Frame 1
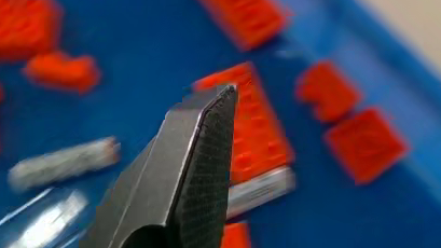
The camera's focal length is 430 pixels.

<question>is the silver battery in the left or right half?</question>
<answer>left</answer>
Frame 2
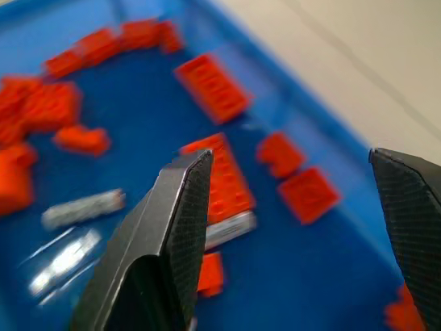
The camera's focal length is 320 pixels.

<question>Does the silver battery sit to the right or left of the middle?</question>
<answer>left</answer>
